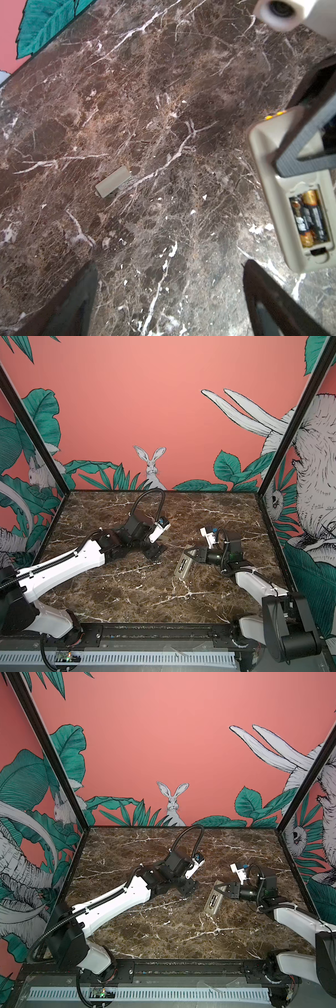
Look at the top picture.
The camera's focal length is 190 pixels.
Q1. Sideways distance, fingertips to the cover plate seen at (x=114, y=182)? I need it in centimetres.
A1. Left 8.5 cm.

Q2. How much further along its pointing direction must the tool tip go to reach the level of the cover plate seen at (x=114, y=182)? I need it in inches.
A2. 7.9 in.

